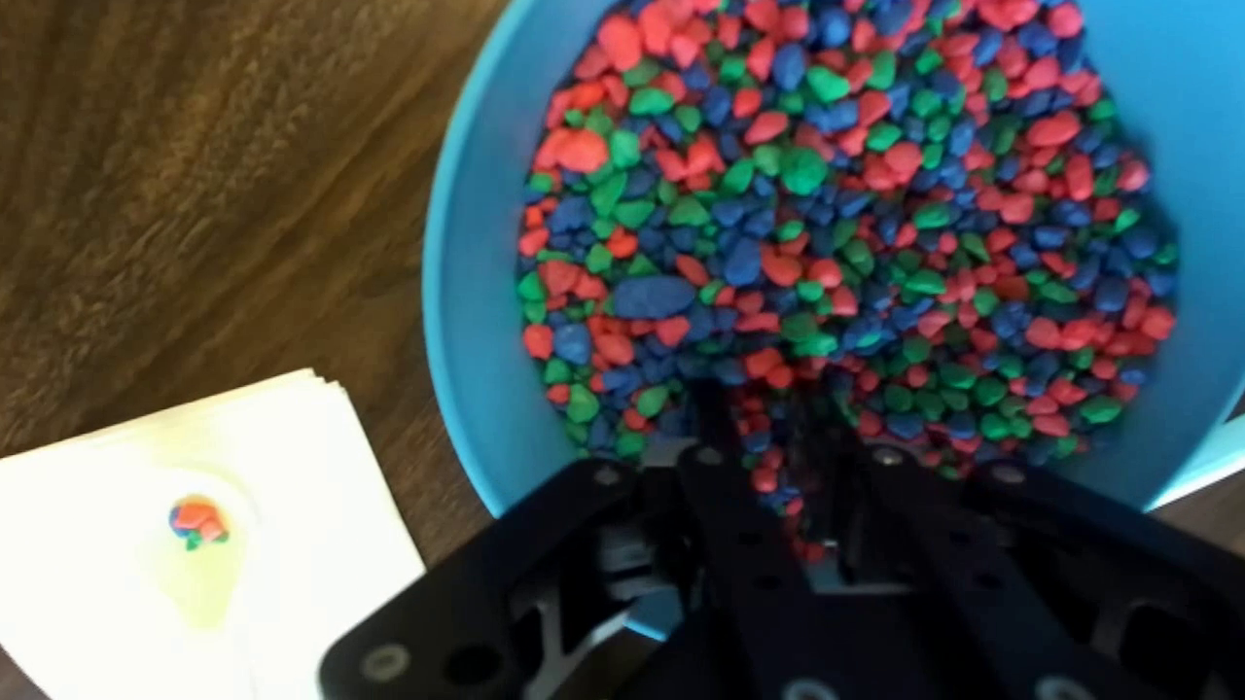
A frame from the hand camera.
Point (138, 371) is 0 mm above the tabletop.
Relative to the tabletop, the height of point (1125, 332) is 57 mm.
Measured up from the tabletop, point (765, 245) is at 48 mm.
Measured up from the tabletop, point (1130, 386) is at 61 mm.
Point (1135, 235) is 53 mm above the tabletop.
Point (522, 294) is 45 mm above the tabletop.
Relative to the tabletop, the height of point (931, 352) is 44 mm.
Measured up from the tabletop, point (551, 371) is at 45 mm.
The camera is 196 mm above the tabletop.
